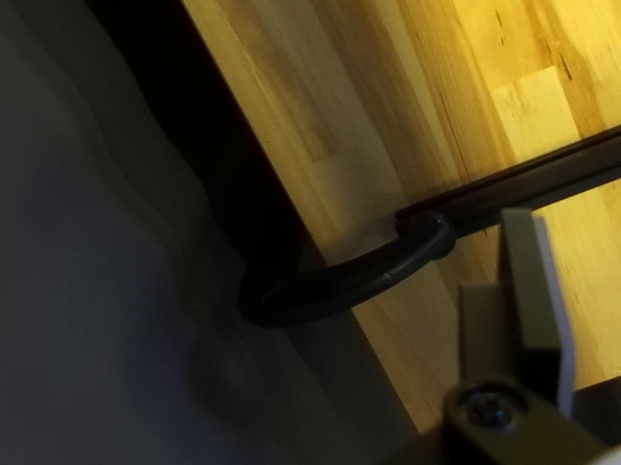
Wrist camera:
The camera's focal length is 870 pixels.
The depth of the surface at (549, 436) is 96 mm.
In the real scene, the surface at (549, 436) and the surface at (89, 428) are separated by 342 mm, point to point.
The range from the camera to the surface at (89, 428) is 407 mm.
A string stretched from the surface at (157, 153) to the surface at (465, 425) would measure 422 mm.
